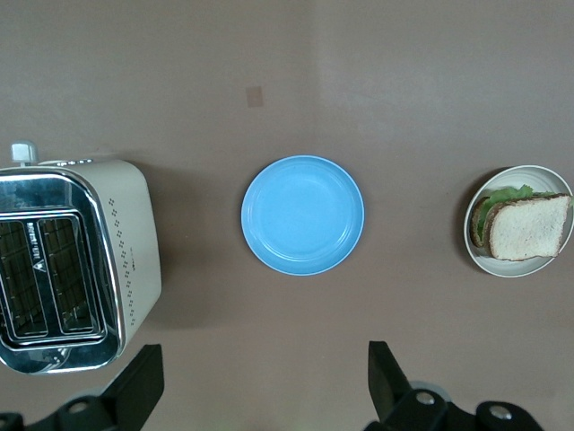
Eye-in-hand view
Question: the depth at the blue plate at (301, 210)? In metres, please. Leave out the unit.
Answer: 0.574

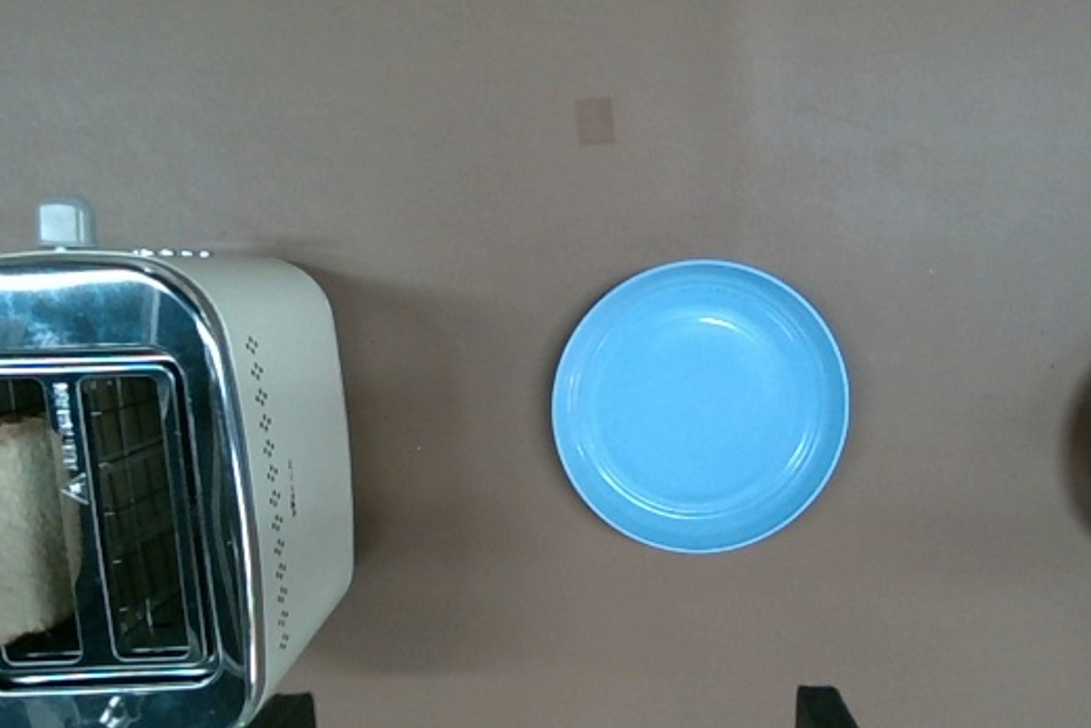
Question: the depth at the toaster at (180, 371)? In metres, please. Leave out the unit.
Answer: 0.369

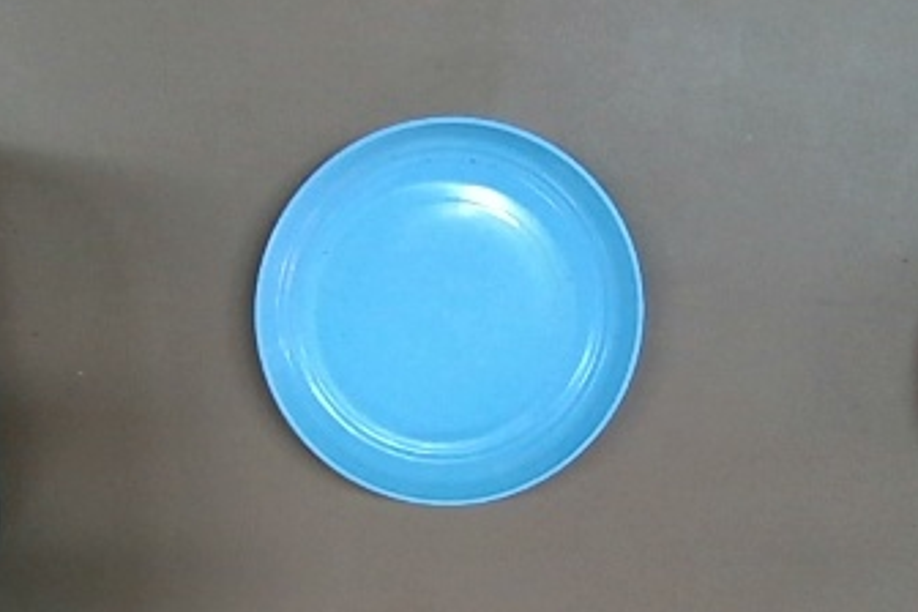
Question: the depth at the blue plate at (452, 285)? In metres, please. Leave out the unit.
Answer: 0.552

